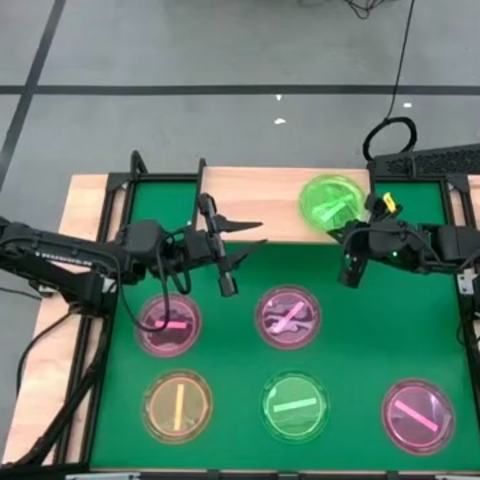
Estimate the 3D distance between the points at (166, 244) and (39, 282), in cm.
31.9
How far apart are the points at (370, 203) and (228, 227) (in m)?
0.27
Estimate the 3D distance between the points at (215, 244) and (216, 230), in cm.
2.7
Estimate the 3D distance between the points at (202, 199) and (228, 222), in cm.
5.9
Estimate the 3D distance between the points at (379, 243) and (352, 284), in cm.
13.9
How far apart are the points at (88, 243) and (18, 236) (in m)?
0.10
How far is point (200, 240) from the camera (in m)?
0.67
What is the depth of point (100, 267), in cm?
73.5
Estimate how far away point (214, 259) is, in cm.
72.2
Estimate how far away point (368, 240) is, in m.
0.76
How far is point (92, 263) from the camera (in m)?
0.72
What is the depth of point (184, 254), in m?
0.72
